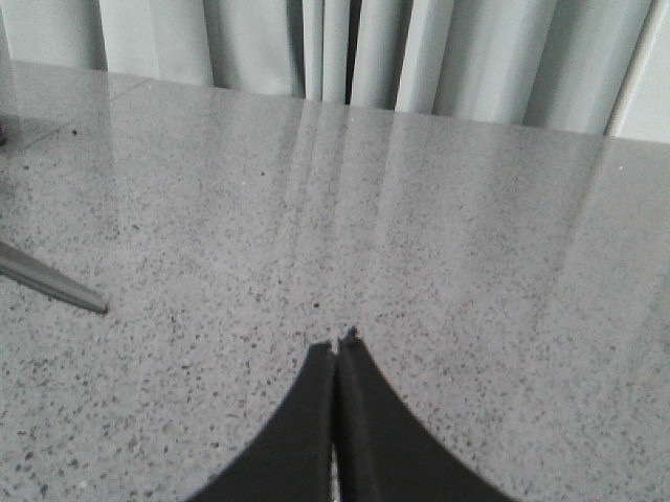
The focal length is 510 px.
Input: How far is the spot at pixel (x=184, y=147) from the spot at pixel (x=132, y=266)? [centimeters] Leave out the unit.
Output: 19.1
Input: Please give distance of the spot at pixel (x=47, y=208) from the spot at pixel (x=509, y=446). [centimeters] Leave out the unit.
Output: 29.1
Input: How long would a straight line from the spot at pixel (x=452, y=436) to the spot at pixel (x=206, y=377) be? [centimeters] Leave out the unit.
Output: 10.0
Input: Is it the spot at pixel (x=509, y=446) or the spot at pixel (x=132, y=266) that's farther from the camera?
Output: spot at pixel (x=132, y=266)
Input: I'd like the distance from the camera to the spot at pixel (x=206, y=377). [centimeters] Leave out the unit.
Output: 21.1
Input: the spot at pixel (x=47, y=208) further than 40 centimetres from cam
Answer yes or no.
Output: No.
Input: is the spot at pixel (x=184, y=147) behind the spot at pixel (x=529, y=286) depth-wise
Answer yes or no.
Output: Yes.
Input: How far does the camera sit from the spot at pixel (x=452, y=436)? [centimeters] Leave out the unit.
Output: 19.8
